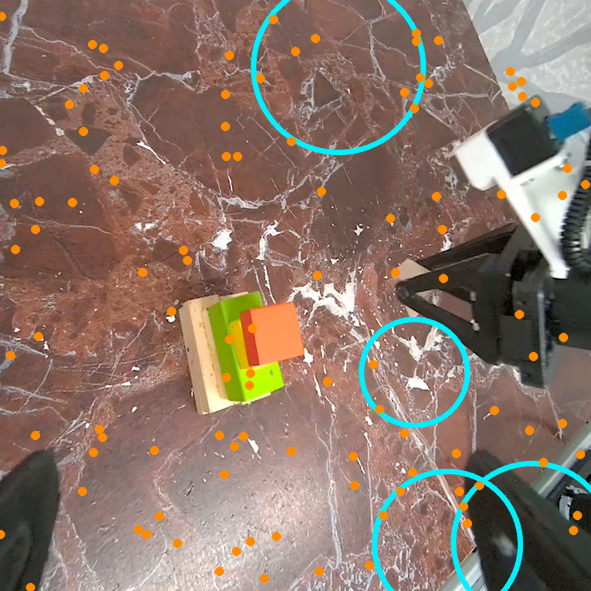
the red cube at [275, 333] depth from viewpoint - 23.0 centimeters.
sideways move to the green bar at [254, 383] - 0.5 centimeters to the left.
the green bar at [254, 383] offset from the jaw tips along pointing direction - 12.9 centimeters.
